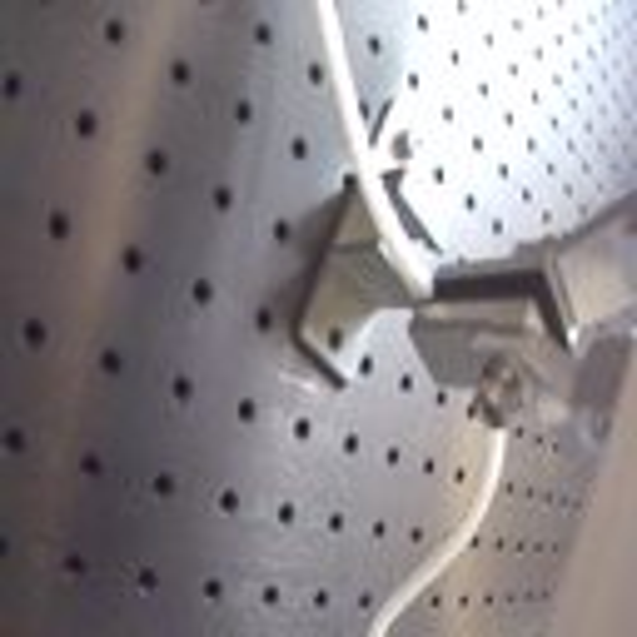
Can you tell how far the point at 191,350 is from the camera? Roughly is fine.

163 millimetres

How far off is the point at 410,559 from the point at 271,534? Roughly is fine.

77 millimetres

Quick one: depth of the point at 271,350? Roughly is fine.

181 millimetres

